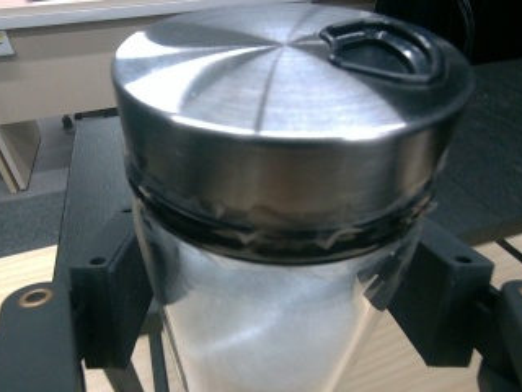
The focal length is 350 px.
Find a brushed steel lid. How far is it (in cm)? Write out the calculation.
Location: (291, 102)
Endpoints: (123, 122), (453, 128)
Apparent size = √((453 - 123)² + (128 - 122)²) = 330 px
Actual size ≈ 5.0 cm
Depth = focal length · actual size / apparent size = 350 · 5.0 / 330 = 5.3 cm
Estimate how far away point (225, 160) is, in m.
0.05
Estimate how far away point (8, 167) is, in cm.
162.2
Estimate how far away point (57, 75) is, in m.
1.49
